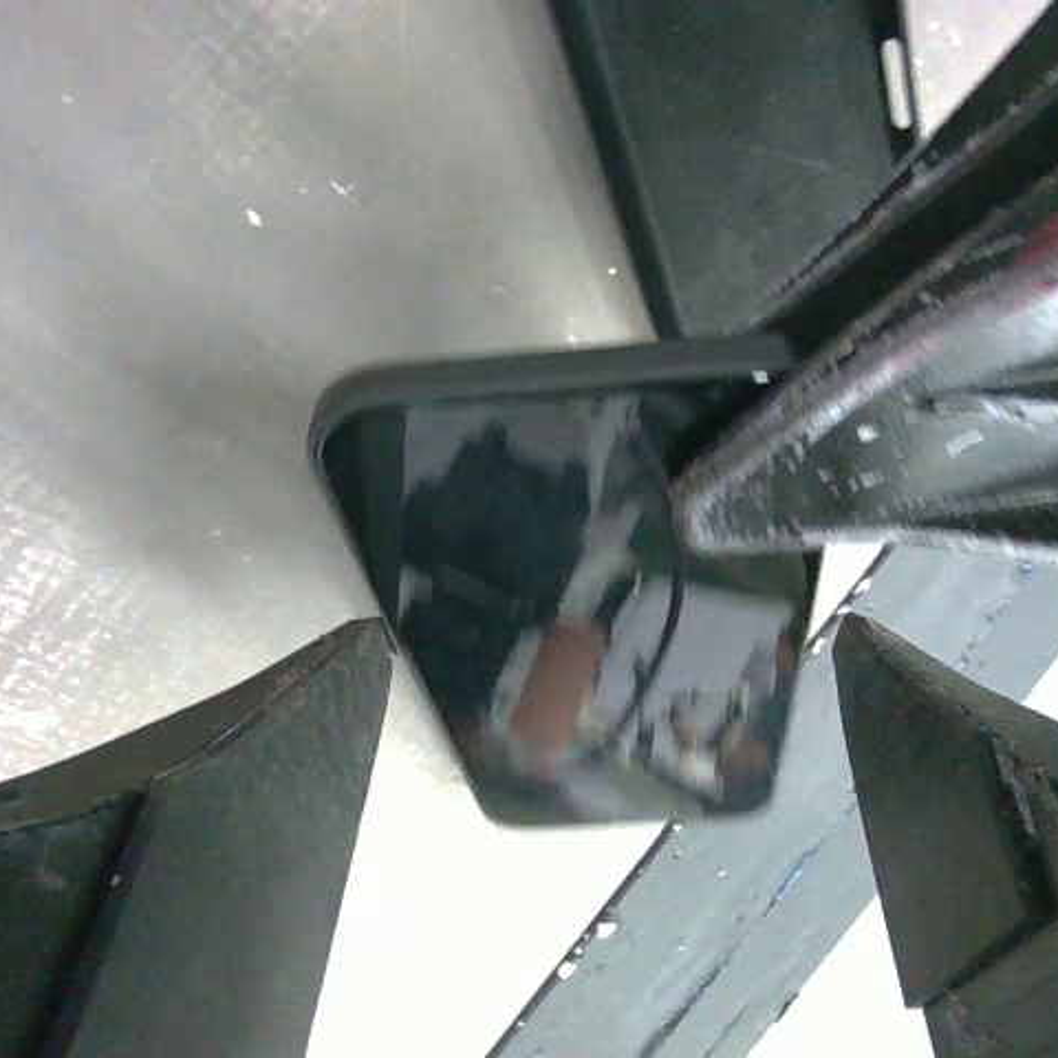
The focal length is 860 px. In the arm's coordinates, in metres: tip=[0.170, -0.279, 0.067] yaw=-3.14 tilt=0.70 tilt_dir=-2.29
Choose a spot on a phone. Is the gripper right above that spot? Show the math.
Phone: pixel (607, 671)
Where the gripper would land: (607, 641)
Offset right in the picture ≈ 0.000 m
Offset up in the picture ≈ -0.006 m
Picture right, in the arm's axes = (cos(yaw), sin(yaw)) = (cos(-3.14), sin(-3.14)) = (-1.000, -0.002)
Picture up, in the arm's axes = (-sin(yaw), cos(yaw)) = (0.002, -1.000)
Move = offset right × picture right + offset up × picture up = 0.000 × (-1.000, -0.002) + (-0.006) × (0.002, -1.000) = (0.000, 0.006) m
New position = tip + move = (0.170, -0.279) + (0.000, 0.006) = (0.170, -0.273) m
Distance to move = √(0.000² + 0.006²) = 0.006 m
Lined up (within 0.02 m)? 0.006 < 0.02, so yes
